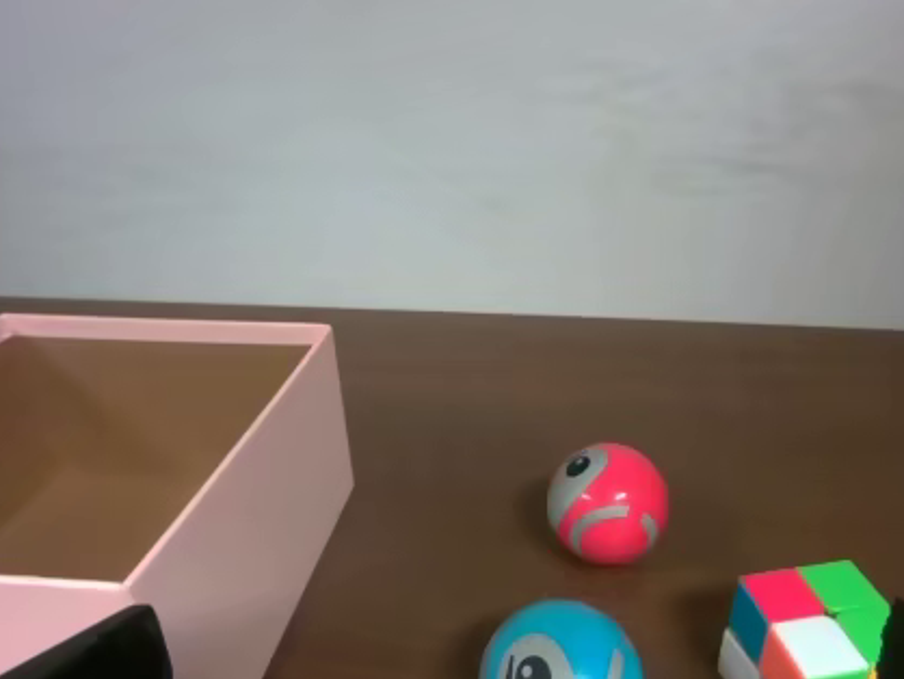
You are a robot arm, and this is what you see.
Q: What's the hand-relative offset to the blue ball (inches)?
A: Approximately 0.7 inches to the right, 4.4 inches down and 4.0 inches forward.
Q: How far do I shift left or right to line up with the colour cube at pixel (807, 617) (inches)?
A: From here, 4.4 inches to the right.
Q: Would moving the gripper 3 inches in its pointing direction leave it still before the colour cube at pixel (807, 617)? True or false?
A: true
